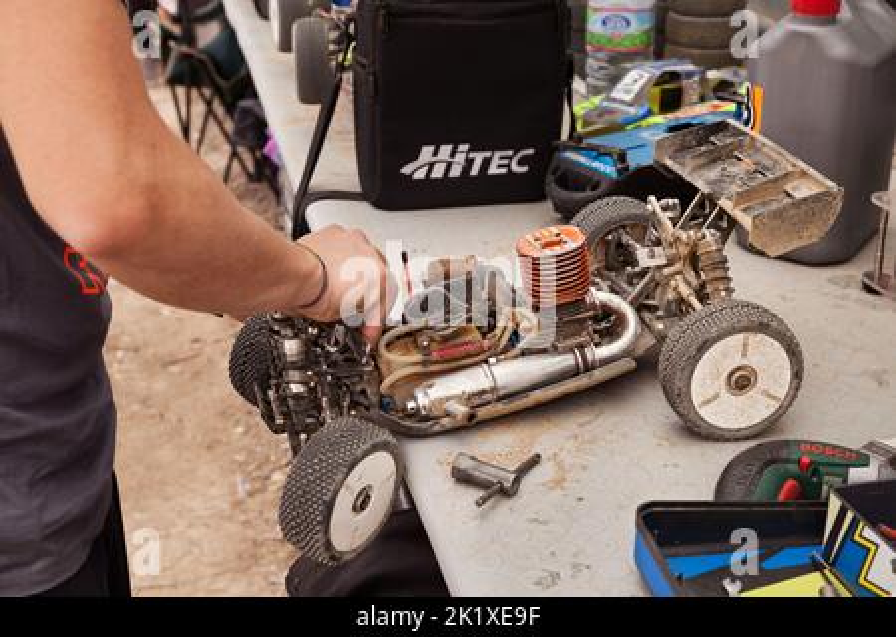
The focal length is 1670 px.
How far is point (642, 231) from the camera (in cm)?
134.8
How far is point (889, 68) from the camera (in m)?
1.373
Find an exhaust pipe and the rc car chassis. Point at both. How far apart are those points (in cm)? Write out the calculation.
Exhaust pipe: at (524, 369), depth ≈ 122.6 cm
Rc car chassis: at (542, 335), depth ≈ 123.6 cm
Offset across the image ≈ 2.8 cm
Depth offset = 123.6 - 122.6 = 1.0 cm
Straight-line distance = sqrt(offset across the image^2 + depth offset^2) = sqrt(2.8^2 + 1.0^2) = 3.0 cm
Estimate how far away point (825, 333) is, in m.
1.341
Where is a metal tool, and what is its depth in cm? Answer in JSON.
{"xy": [492, 476], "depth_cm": 115.9}
